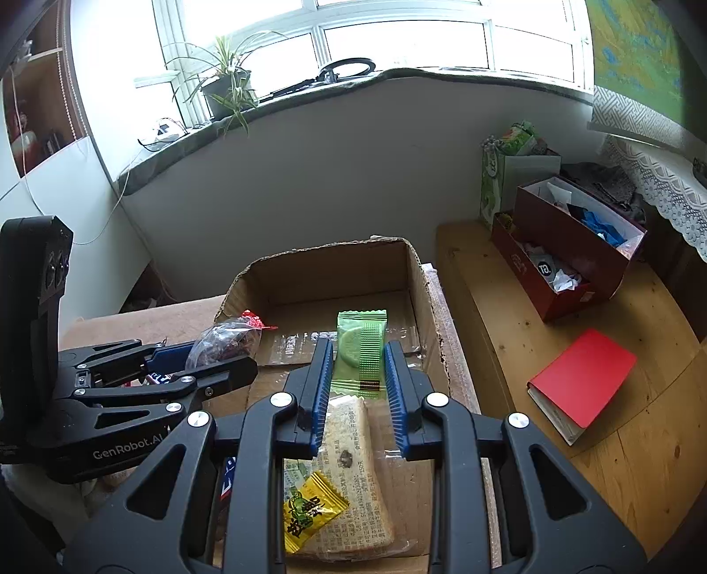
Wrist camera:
**Question:** Given 1 m, is the plant at pixel (226, 88) nearer the camera than that?
**Answer:** Yes.

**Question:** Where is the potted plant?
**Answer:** The potted plant is on the windowsill.

**Question:** In terms of distance to the camera, which is greater: the wooden table at pixel (508, 331) or the green wrapped biscuit at pixel (360, 349)?
**Answer:** The wooden table.

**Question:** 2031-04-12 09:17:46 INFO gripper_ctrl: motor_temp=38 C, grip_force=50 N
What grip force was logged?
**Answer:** 50 N

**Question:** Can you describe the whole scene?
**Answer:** A robot gripper reaches over an open cardboard box holding wrapped snacks, with a green packet between its fingers and another black robot arm at the left. Behind is a pale curved wall below bright windows. To the right, a wooden surface holds boxes and other household items.

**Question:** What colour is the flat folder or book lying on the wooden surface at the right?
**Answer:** Its cover is red.

